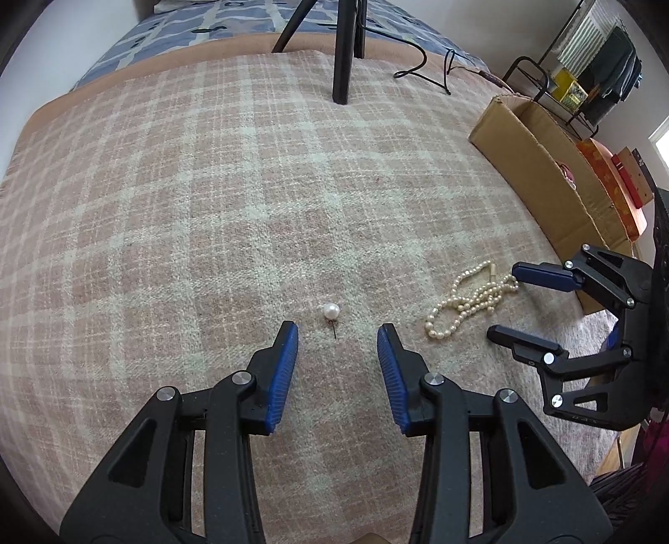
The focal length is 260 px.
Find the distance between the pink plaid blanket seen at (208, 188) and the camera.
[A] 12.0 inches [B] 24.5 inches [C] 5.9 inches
[C]

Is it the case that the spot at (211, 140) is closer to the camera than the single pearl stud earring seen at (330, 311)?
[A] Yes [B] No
[B]

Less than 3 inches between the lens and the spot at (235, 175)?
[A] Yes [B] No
[B]

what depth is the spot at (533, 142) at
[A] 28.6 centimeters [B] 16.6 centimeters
[B]

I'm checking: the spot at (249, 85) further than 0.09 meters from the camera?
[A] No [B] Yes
[B]

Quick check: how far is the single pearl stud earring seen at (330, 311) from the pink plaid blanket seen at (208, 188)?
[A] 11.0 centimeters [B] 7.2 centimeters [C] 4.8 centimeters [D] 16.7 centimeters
[A]

